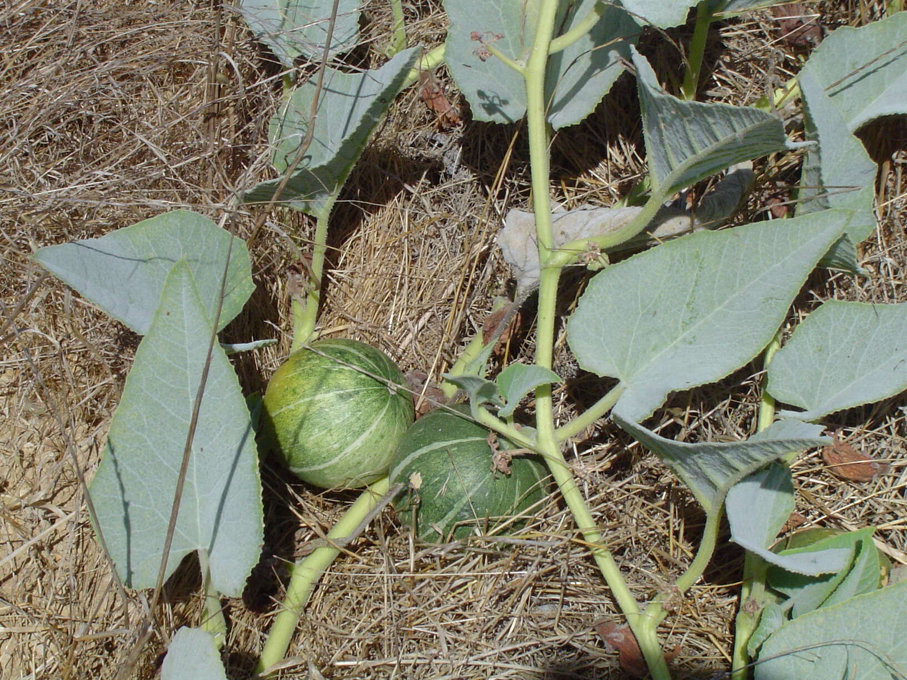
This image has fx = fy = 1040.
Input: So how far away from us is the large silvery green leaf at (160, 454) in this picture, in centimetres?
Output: The camera is separated from the large silvery green leaf at (160, 454) by 45.2 centimetres.
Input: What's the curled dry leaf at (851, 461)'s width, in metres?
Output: For the curled dry leaf at (851, 461), the width is 0.018 metres.
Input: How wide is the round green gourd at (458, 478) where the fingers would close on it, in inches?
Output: The round green gourd at (458, 478) is approximately 3.2 inches in width.
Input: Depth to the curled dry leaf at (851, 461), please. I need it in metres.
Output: Along the camera's viewing axis, the curled dry leaf at (851, 461) is 0.567 metres out.
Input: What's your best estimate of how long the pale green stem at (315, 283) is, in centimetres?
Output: Along its longest axis, the pale green stem at (315, 283) measures 8.8 centimetres.
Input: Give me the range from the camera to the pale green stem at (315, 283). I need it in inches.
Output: The camera sees the pale green stem at (315, 283) at a depth of 22.9 inches.
